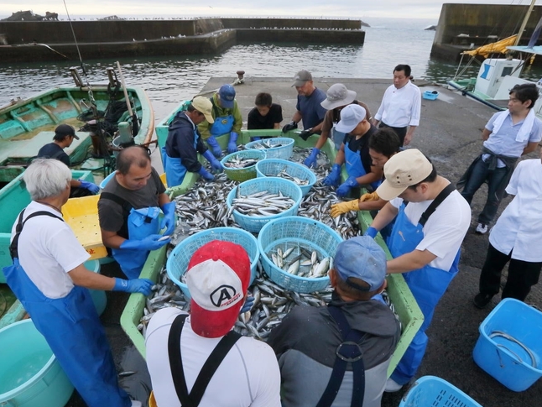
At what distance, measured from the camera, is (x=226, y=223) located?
373 centimetres

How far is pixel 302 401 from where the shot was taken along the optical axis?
1779 millimetres

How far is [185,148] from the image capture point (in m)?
4.57

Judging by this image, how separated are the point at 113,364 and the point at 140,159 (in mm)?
1994

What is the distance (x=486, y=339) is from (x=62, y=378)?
428 cm

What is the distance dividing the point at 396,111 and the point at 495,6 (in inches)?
1660

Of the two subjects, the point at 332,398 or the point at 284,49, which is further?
the point at 284,49

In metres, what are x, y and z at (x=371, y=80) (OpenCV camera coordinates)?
(6.17, -7.57, 18.54)

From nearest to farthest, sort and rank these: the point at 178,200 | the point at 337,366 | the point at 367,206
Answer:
the point at 337,366 < the point at 367,206 < the point at 178,200

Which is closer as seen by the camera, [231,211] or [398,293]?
[398,293]

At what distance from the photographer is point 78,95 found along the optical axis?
38.0 ft

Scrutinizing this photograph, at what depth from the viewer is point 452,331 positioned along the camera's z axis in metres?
3.94

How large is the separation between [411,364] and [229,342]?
7.68 feet

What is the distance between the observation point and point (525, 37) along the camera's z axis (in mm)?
35675

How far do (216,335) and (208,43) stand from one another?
40352 mm

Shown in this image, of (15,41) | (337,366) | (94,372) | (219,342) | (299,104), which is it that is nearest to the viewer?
(219,342)

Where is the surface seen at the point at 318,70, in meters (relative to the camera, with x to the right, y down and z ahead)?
(5.16, -14.53, 32.76)

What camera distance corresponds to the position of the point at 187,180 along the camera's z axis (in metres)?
4.71

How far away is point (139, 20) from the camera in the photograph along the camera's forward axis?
36.7m

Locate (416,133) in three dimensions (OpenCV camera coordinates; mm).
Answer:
(5103, -2482, 10610)

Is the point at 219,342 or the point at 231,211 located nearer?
the point at 219,342

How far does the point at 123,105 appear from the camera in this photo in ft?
31.3

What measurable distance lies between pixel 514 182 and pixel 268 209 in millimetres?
2944
